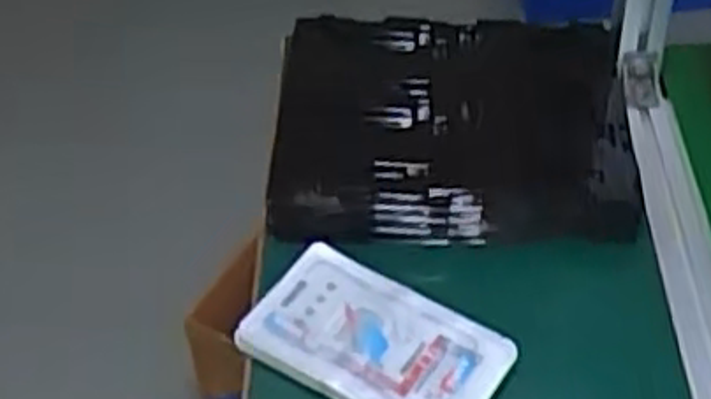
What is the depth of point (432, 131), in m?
0.851
